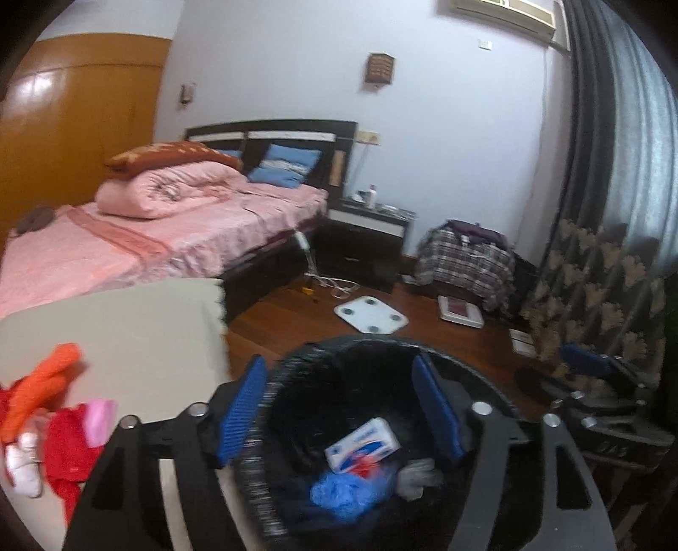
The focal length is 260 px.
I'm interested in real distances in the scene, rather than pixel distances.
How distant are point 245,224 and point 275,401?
0.99 metres

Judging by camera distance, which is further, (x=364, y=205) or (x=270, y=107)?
(x=270, y=107)

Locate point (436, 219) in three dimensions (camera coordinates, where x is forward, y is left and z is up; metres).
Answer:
(1.637, -0.660, 0.470)

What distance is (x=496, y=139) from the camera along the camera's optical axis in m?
1.27

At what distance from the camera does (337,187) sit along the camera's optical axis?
173.0cm

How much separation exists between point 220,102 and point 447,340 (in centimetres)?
274.5

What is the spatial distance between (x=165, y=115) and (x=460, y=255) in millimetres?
3494

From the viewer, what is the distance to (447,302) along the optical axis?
1.48m

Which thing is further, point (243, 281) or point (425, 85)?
point (425, 85)

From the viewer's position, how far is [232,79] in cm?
169.8

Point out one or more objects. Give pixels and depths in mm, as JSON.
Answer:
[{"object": "crumpled blue bag", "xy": [343, 492], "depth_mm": 244}, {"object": "grey wad", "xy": [418, 477], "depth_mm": 283}, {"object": "beige-covered table", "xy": [127, 331], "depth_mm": 290}, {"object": "black-lined trash bin", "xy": [297, 360], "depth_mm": 273}]

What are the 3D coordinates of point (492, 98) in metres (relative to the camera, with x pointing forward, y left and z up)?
(1.155, -1.023, 1.268)

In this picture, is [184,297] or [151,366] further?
[184,297]

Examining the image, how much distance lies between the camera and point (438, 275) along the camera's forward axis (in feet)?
4.87

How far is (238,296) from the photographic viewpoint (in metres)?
1.13

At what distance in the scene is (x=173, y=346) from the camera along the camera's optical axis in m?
0.30

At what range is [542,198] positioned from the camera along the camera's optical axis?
1253 mm

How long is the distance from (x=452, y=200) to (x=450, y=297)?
2.115 ft
